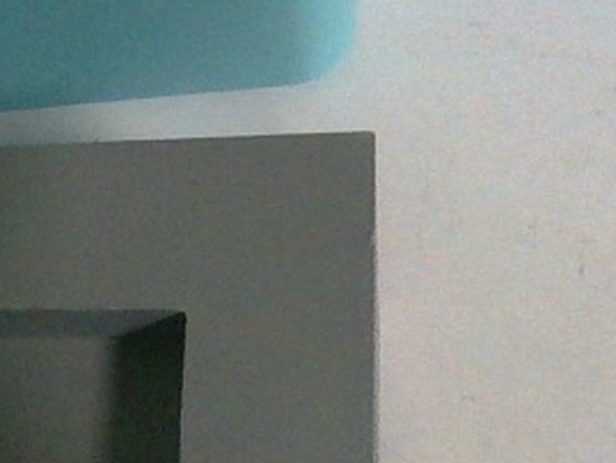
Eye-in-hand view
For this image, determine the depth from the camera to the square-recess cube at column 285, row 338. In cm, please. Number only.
9.9
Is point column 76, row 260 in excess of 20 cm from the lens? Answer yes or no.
no
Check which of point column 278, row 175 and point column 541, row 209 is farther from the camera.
point column 541, row 209
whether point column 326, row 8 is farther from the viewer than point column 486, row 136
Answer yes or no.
no
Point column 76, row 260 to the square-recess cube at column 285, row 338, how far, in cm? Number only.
2.6
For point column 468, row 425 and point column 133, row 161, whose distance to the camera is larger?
point column 468, row 425
